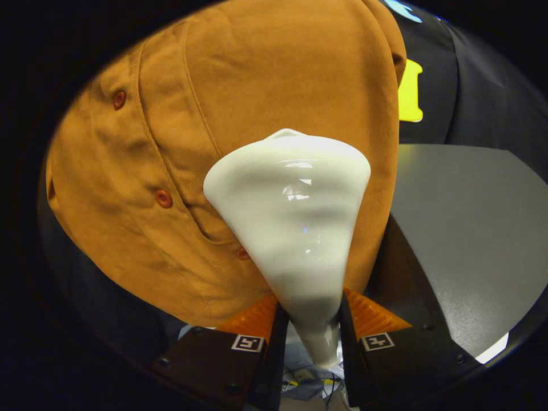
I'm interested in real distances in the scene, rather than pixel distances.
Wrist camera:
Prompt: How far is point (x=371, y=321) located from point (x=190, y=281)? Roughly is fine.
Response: About 19 centimeters

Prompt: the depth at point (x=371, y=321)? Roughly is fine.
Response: About 7 centimeters

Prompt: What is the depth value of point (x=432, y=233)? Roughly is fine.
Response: About 11 centimeters

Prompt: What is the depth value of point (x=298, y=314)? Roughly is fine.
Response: About 10 centimeters

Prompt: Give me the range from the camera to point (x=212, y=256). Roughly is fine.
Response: About 16 centimeters

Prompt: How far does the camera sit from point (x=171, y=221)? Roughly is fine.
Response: About 14 centimeters

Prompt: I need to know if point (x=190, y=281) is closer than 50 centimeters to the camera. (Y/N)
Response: Y

